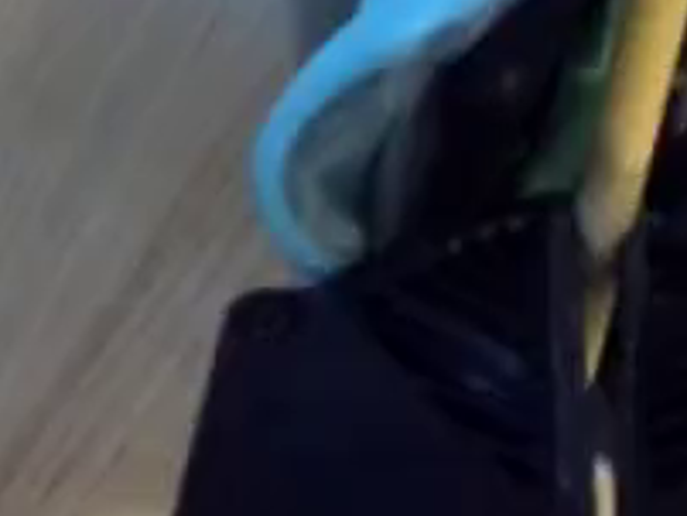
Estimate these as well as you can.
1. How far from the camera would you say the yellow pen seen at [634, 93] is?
7.8 inches.
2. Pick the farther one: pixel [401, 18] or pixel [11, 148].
Pixel [11, 148].
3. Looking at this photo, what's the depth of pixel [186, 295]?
10.5 inches.
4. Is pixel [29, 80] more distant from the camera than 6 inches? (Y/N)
Y.
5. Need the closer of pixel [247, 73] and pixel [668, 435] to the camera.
Pixel [668, 435].
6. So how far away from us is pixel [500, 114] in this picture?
8.7 inches.
